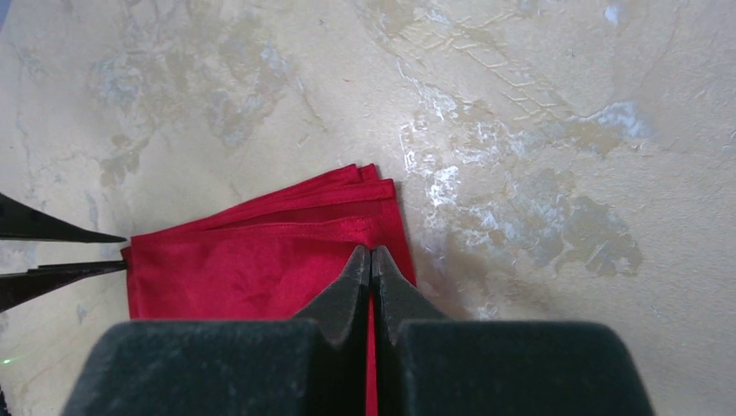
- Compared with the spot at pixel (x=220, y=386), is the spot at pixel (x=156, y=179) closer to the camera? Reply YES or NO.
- NO
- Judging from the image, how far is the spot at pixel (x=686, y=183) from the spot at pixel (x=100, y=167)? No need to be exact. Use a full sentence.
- The 3D distance between the spot at pixel (x=686, y=183) and the spot at pixel (x=100, y=167) comes to 41 cm.
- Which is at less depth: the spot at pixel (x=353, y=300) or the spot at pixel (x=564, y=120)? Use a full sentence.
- Between the spot at pixel (x=564, y=120) and the spot at pixel (x=353, y=300), the nearer to the camera turns out to be the spot at pixel (x=353, y=300).
